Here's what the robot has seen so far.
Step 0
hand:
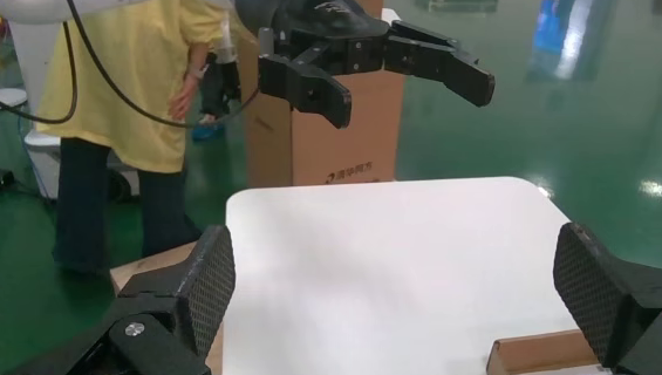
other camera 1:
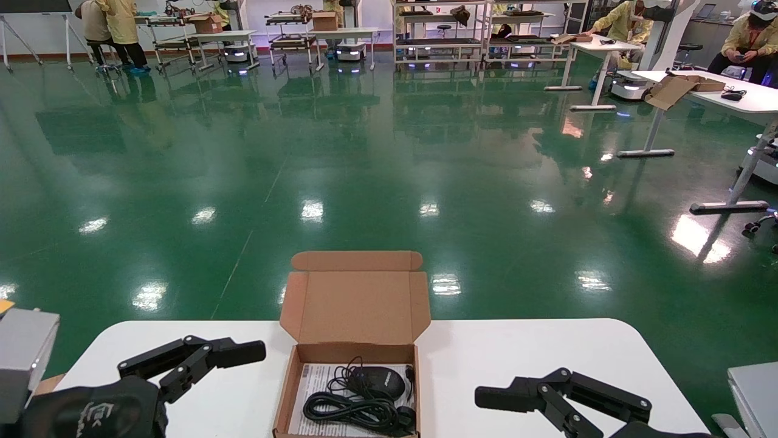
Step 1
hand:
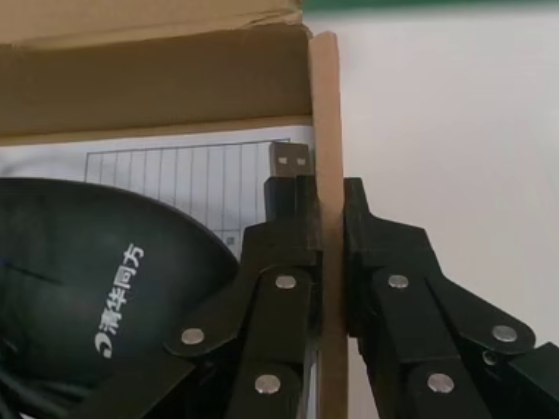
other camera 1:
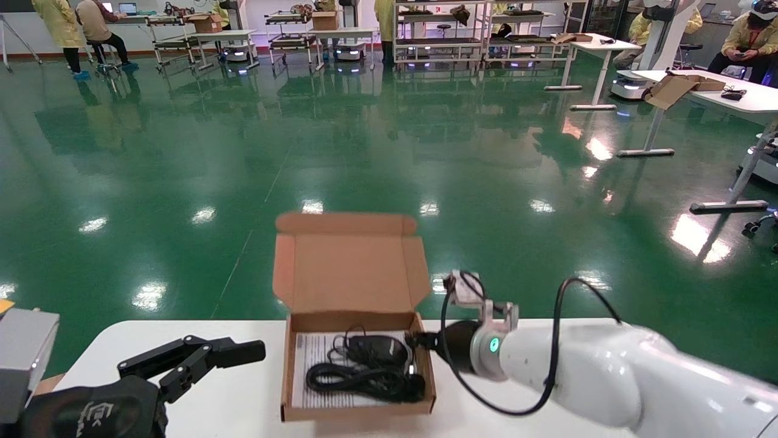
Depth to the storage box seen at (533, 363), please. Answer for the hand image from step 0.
0.53 m from the camera.

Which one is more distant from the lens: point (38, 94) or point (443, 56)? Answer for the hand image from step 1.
Point (443, 56) is more distant.

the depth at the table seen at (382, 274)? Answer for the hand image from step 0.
0.70 m, roughly.

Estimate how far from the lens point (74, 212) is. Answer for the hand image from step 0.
About 1.59 m from the camera.

